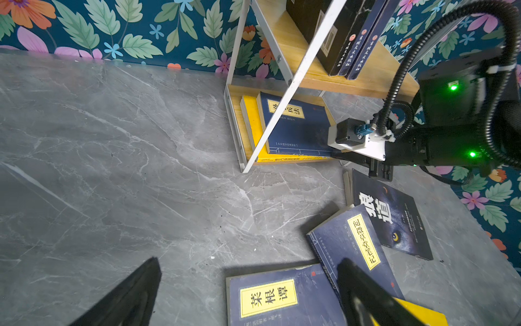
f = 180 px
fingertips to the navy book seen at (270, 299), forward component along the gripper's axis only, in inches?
3.5 inches.
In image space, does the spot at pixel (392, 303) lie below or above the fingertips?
Below.
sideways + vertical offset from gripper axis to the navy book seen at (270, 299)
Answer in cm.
Right: 2.8 centimeters; down: 19.2 centimeters.
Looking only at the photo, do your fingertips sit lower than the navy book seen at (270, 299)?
No.
